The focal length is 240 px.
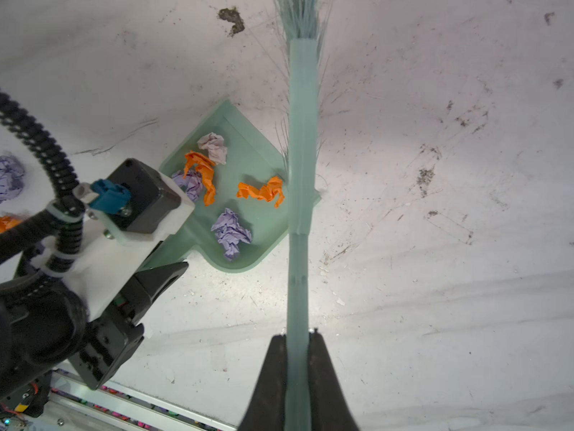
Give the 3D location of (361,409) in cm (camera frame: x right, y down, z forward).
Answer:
(8.6, 20.9, 28.1)

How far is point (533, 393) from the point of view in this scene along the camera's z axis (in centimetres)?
25.0

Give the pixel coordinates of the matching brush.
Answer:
(302, 130)

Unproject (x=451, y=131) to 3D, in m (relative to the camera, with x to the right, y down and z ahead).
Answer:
(0.164, -0.078, 0.234)

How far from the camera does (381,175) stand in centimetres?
24.8

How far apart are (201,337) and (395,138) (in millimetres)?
307

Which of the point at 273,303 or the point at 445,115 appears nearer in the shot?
the point at 445,115

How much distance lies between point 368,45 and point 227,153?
0.18 metres

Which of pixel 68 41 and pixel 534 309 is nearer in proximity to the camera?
pixel 534 309

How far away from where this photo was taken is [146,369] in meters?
0.32

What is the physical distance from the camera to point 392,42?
23.2 centimetres

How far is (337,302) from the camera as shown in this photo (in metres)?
0.27

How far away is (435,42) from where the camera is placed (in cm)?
22.6

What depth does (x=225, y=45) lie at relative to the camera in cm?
25.7

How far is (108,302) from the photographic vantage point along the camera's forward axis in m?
0.16

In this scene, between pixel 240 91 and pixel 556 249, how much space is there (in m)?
0.35

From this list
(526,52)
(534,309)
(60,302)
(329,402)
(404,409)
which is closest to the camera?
(329,402)

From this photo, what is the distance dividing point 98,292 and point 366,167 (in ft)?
0.79
